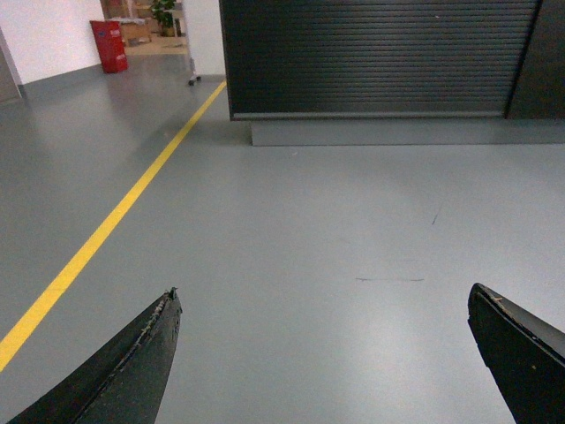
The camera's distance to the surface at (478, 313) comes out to 0.09 m.
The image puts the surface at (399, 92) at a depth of 1.64 m.
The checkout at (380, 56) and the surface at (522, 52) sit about 0.62 m from each other.
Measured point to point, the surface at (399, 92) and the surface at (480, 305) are 1.72 m apart.
